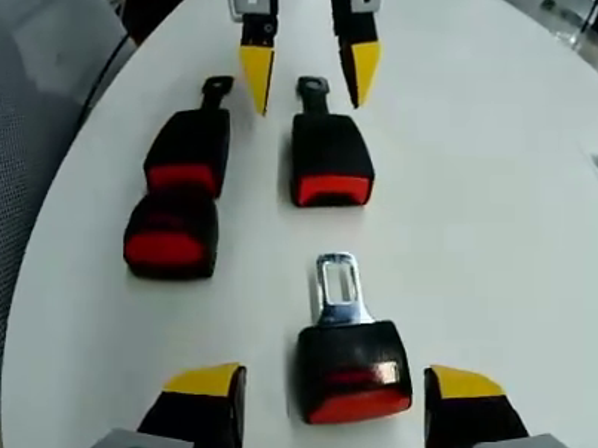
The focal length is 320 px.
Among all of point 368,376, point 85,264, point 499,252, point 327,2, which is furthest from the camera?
point 327,2

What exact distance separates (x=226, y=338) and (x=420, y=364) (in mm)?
107

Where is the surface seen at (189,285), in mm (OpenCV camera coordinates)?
(-64, 36, 173)

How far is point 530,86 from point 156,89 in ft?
1.730

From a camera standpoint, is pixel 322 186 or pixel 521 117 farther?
pixel 521 117

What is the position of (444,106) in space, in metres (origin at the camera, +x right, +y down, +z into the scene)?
(0.152, -0.125, 0.291)

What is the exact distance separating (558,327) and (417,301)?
0.392 feet

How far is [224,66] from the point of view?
1.012 feet

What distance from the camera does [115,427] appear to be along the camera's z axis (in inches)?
4.80

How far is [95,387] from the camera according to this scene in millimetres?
133

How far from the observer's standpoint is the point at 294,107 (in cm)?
26.8

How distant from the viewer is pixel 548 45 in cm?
58.2

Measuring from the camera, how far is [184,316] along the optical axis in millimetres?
162

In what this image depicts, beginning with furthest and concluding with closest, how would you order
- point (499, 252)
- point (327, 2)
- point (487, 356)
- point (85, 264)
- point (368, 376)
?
point (327, 2), point (499, 252), point (85, 264), point (487, 356), point (368, 376)

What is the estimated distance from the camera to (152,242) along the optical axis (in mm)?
155

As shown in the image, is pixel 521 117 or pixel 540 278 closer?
pixel 540 278

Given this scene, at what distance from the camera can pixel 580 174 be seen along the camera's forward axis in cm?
25.8

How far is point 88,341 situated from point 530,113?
0.507 m

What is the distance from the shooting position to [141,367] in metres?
0.144

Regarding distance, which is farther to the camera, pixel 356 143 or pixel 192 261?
pixel 356 143

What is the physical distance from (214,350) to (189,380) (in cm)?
6.7

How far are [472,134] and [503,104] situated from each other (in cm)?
11.5

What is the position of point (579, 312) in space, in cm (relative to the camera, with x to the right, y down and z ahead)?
(21.7, 7.2, 16.6)
